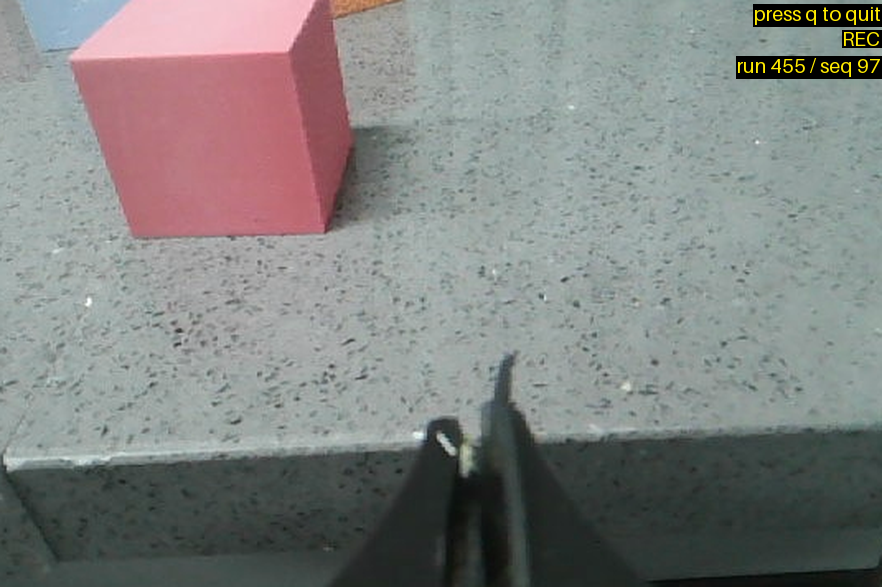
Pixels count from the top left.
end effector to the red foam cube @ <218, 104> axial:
132 mm
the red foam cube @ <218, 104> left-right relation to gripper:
Left
